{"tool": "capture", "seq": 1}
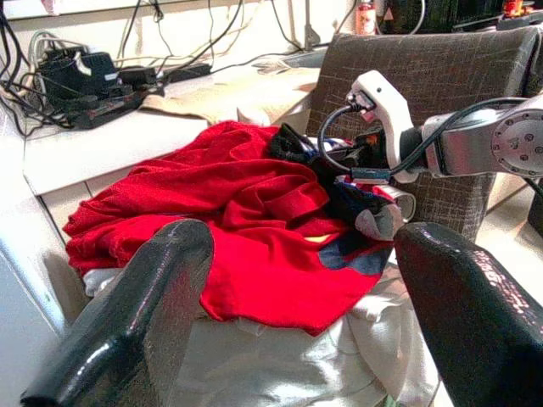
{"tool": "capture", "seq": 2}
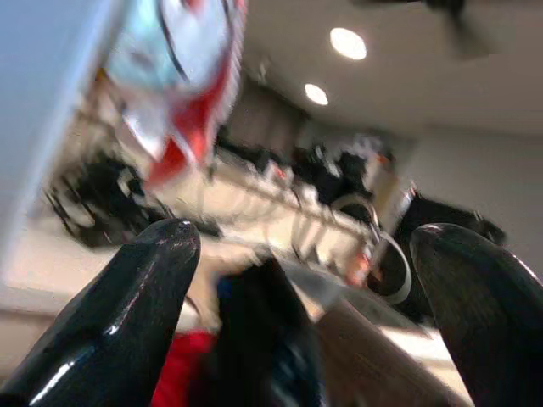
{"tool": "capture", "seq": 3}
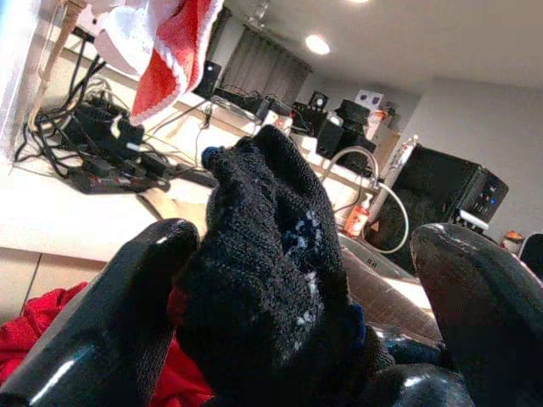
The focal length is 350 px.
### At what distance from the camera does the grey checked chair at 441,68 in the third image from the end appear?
47.4 centimeters

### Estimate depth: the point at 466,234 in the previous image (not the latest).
8.4 centimeters

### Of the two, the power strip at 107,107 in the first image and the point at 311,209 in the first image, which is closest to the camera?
The point at 311,209 in the first image

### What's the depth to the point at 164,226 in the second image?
8.5 centimeters

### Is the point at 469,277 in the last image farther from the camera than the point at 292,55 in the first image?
No

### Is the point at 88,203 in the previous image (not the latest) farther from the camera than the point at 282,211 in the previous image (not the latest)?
No

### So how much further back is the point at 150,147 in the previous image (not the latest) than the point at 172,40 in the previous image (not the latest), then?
6.0 centimeters

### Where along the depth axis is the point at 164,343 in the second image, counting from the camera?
7.6 centimeters

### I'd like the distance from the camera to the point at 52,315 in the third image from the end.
32.3 centimeters

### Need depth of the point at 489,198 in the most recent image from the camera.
117.1 centimeters

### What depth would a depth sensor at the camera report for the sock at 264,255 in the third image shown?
6.8 centimeters

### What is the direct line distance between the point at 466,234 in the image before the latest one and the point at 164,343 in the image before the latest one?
7.7 centimeters

